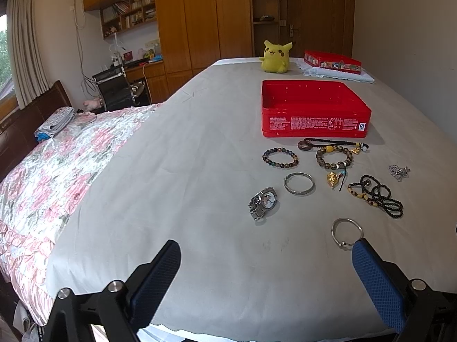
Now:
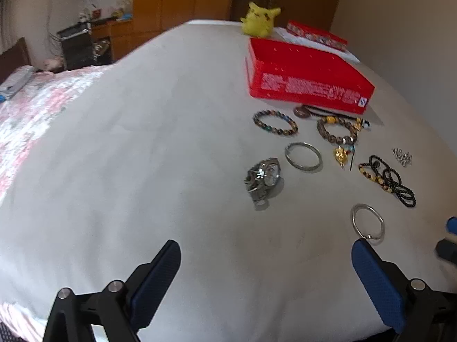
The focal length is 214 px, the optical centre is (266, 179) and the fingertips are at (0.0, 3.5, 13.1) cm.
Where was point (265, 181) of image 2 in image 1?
[263, 205]
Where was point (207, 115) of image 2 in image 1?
[227, 157]
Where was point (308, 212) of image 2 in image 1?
[295, 226]
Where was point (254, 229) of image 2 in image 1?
[253, 238]
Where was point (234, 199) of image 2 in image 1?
[240, 218]
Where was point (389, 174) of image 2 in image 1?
[378, 190]
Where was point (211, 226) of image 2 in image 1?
[224, 236]
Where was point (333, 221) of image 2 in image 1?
[314, 231]
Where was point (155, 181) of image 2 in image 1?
[188, 208]
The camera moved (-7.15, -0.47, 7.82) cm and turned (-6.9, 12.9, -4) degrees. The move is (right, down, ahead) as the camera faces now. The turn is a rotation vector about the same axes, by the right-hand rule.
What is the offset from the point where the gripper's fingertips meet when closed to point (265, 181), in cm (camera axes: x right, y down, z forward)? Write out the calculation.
In image 1: (263, 205)
Lens distortion: small
Without the rotation = (263, 205) rotated by (6.9, -12.9, 4) degrees = (213, 177)
Disparity in x = 213 - 265 = -52 px
Pixels from centre = 213 - 266 = -53 px
Depth = (focal length * move right - pixels from centre * move ahead) / disparity = (214 * (-7.15) - (-53) * 7.82) / (-52) = (-1530.1 - (-414.46)) / (-52) = -1115.64 / (-52) = 21.5 cm
Right of the camera = (x - centre x) * depth / focal length = (265 - 266) * 21.5 / 214 = -0.1 cm
Down from the camera = (y - centre y) * depth / focal length = (181 - 179) * 21.5 / 214 = 0.2 cm
From the fingertips = (right, down, depth) - fingertips = (-0.1, 0.2, 21.5) - (0.0, 3.5, 13.1) = (-0.1, -3.3, 8.4) cm
Between the fingers? no
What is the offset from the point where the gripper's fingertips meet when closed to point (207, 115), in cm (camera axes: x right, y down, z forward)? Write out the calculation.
In image 1: (227, 157)
Lens distortion: too large to triangulate
Depth by eye ≈ 29.0 cm
Right of the camera ≈ -8.5 cm
Down from the camera ≈ -9.2 cm
From the fingertips = (right, down, depth) - fingertips = (-8.5, -9.2, 29.0) - (0.0, 3.5, 13.1) = (-8.5, -12.7, 15.9) cm
Between the fingers? no
